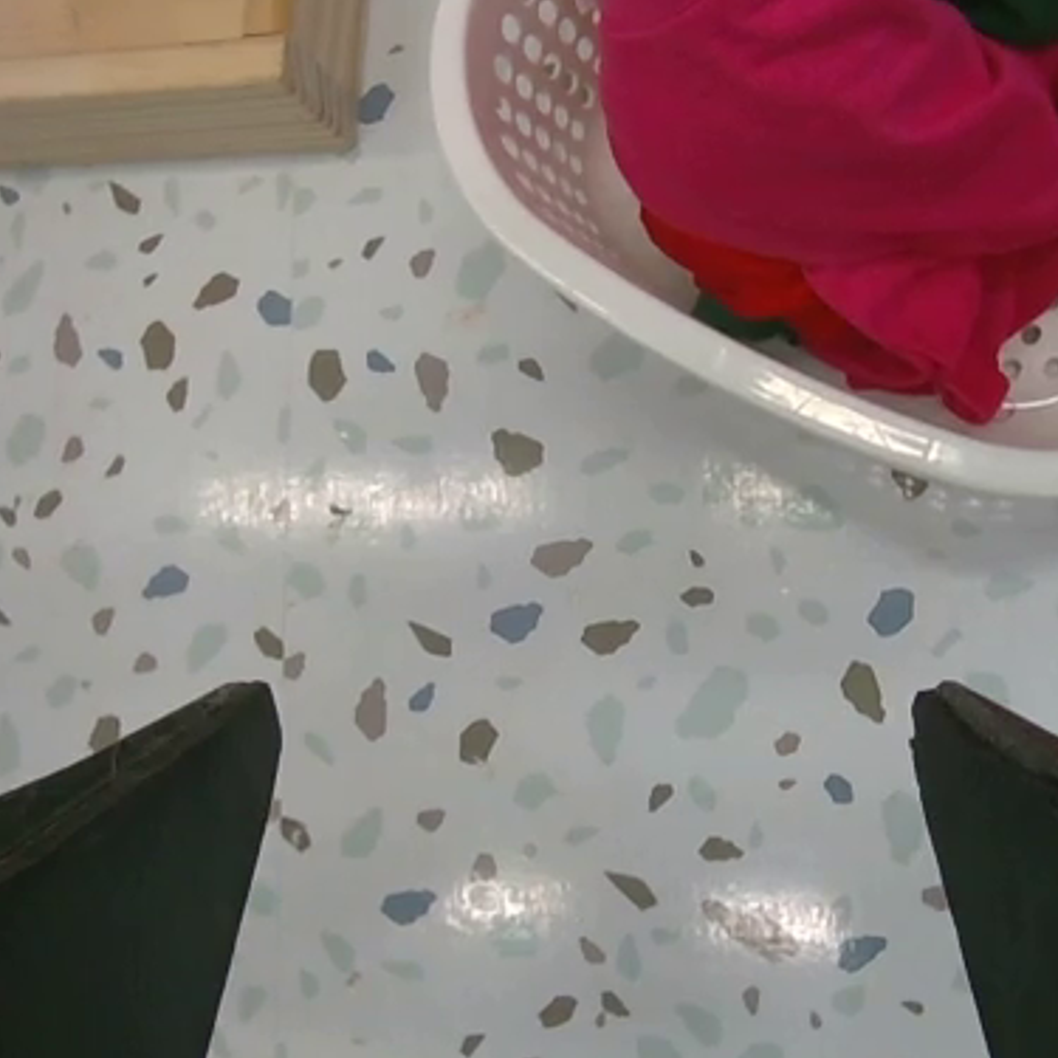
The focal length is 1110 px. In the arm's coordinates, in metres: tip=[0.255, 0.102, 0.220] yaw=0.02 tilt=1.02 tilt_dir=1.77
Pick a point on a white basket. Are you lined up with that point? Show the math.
White basket: pixel (514, 60)
Spot straight below the gripper: (770, 702)
Offset right in the picture ≈ -0.060 m
Offset up in the picture ≈ 0.180 m
Picture right, in the arm's axes = (cos(yaw), sin(yaw)) = (cos(0.02), sin(0.02)) = (1.000, 0.020)
Picture up, in the arm's axes = (-sin(yaw), cos(yaw)) = (-0.020, 1.000)
Move = offset right × picture right + offset up × picture up = -0.060 × (1.000, 0.020) + 0.180 × (-0.020, 1.000) = (-0.064, 0.179) m
Goal = tip + move = (0.255, 0.102) + (-0.064, 0.179) = (0.191, 0.281) m
Length of the move = √((-0.064)² + 0.179²) = 0.190 m
Lined up (within 0.02 m)? 0.190 ≥ 0.02, so no
